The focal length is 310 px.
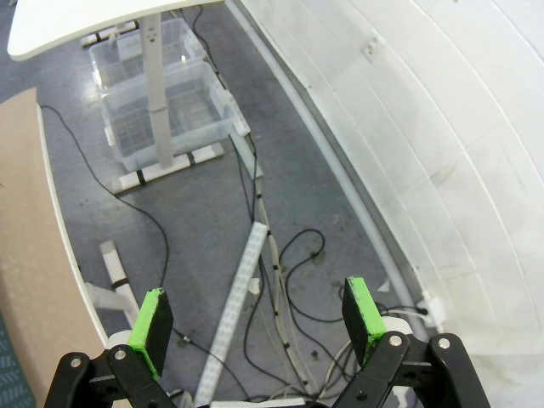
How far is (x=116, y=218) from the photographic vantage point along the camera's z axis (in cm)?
116.0

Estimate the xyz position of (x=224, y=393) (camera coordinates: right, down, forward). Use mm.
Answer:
(-180, 688, 1036)

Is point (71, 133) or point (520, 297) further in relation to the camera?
point (71, 133)

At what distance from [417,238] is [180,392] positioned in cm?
111.6

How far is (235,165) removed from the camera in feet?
4.393

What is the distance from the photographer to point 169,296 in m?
1.115

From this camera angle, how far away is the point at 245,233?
49.34 inches

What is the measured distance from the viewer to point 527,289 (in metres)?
0.731

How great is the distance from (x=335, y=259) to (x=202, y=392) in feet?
2.519

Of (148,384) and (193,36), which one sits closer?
(148,384)

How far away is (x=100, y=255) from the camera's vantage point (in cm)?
110.2

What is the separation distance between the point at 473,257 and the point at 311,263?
0.650 meters

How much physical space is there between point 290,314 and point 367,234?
1.670 feet

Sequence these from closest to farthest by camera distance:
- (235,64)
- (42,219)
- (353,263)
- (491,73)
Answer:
(42,219)
(491,73)
(353,263)
(235,64)

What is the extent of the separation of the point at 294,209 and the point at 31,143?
3.624ft

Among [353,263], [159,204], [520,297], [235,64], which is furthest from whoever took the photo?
[235,64]

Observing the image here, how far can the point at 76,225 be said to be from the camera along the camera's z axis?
1.112 m

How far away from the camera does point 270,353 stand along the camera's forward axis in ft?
3.686

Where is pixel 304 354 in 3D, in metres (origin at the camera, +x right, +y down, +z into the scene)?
(0.131, 0.560, 1.147)

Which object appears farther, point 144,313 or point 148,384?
point 144,313

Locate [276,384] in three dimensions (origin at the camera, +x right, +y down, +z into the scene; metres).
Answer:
(0.018, 0.668, 1.086)

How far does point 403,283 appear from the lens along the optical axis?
1.303m

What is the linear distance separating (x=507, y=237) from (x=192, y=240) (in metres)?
1.142
